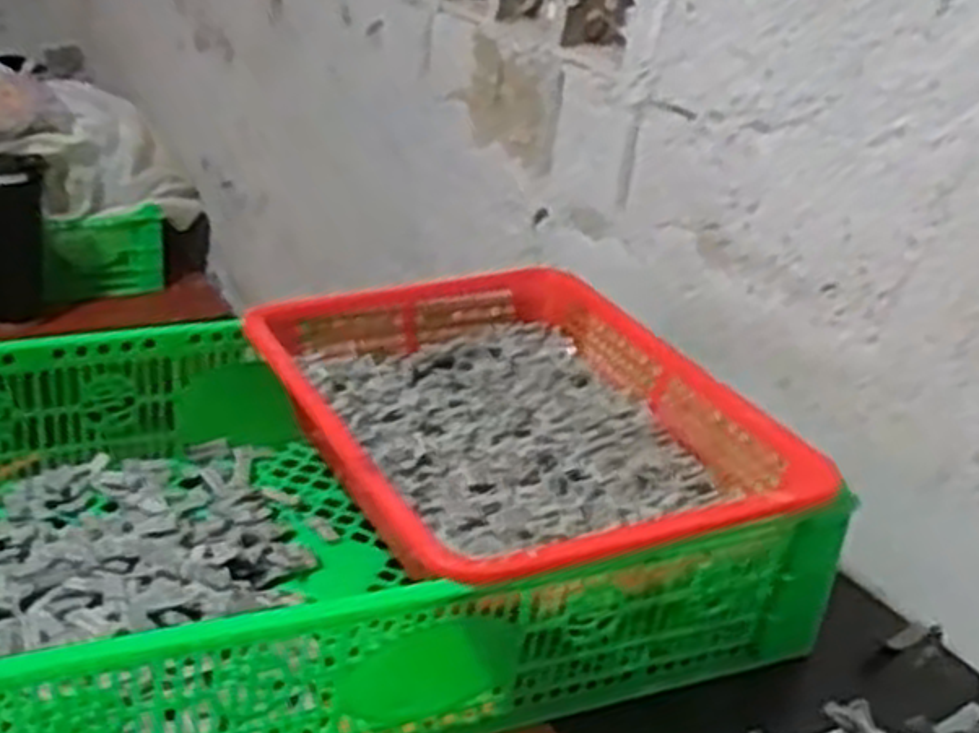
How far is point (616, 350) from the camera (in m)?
0.67
